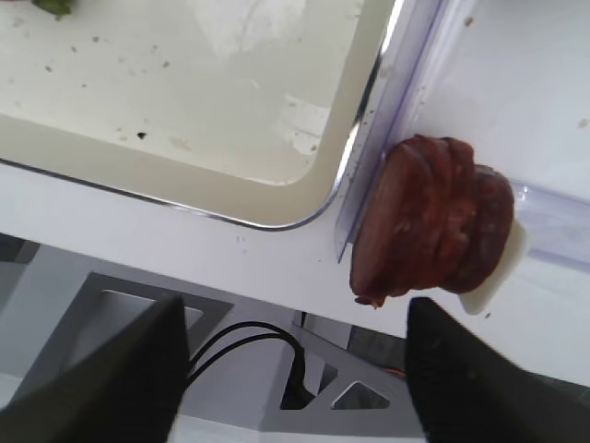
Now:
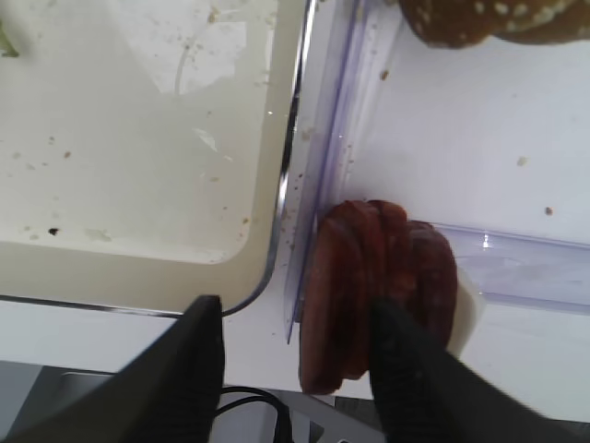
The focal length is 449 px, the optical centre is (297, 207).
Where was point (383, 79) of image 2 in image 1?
[466, 26]
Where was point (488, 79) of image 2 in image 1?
[566, 38]
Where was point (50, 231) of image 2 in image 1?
[138, 134]
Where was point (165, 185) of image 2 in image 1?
[247, 105]
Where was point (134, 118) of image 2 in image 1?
[230, 36]
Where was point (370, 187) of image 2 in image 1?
[436, 130]
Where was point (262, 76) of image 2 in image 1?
[355, 9]
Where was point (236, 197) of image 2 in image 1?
[309, 124]
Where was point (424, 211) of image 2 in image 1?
[482, 161]
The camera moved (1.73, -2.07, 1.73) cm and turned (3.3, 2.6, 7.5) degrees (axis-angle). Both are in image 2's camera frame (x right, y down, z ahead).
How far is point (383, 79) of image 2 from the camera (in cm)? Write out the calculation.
Same point in image 1: (466, 26)
Lens distortion: small
Without the rotation = (466, 26) rotated by (-3.3, -2.6, -7.5) degrees = (417, 39)
Shift in y = 39 - 79 = -40 px
Pixels from centre = 39 - 207 = -168 px
Depth = (focal length * move down - pixels from centre * move ahead) / shift = (449 * (-2.07) - (-168) * 1.73) / (-40) = (-929.43 - (-290.64)) / (-40) = -638.79 / (-40) = 16.0 cm
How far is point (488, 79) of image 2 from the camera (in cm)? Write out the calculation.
Same point in image 1: (566, 38)
Lens distortion: small
Without the rotation = (566, 38) rotated by (-3.3, -2.6, -7.5) degrees = (512, 40)
Shift in y = 40 - 79 = -39 px
Pixels from centre = 40 - 207 = -167 px
Depth = (focal length * move down - pixels from centre * move ahead) / shift = (449 * (-2.07) - (-167) * 1.73) / (-39) = (-929.43 - (-288.91)) / (-39) = -640.52 / (-39) = 16.4 cm
